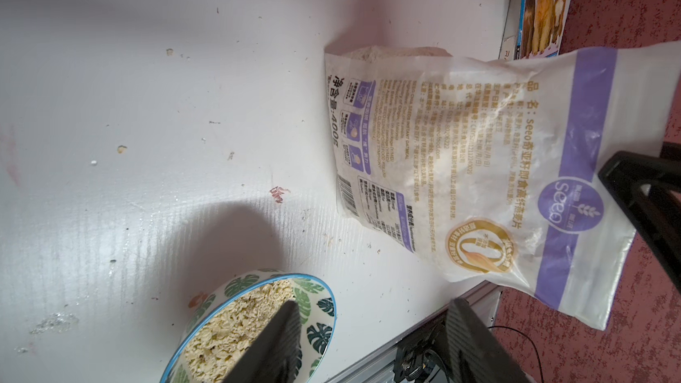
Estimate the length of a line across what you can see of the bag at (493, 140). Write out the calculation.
True span ≈ 18.3 cm
Edge pixels: (327, 90), (596, 171)
Span in pixels = √((596 − 327)² + (171 − 90)²) = 281 px
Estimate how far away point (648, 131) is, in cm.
11.6
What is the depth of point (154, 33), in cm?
15.6
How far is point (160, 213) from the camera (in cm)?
17.9
